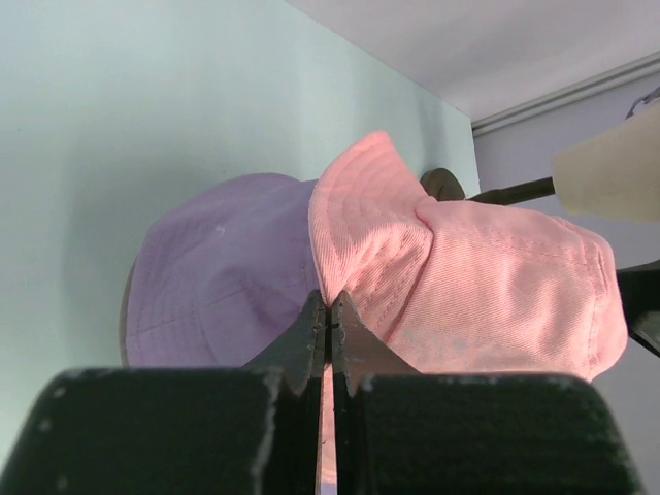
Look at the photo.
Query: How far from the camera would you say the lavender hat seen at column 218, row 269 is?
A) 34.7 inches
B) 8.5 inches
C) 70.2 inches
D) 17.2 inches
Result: B)
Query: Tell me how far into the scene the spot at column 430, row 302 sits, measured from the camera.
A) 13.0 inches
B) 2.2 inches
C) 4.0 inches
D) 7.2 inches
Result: D)
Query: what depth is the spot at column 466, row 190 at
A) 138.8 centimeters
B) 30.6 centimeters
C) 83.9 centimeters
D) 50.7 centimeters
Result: C)
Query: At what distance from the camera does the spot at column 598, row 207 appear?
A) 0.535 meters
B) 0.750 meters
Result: A)
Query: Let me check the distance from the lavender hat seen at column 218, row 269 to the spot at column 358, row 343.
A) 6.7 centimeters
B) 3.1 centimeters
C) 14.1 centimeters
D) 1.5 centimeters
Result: C)
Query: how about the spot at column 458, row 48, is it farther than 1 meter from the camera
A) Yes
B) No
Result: B)
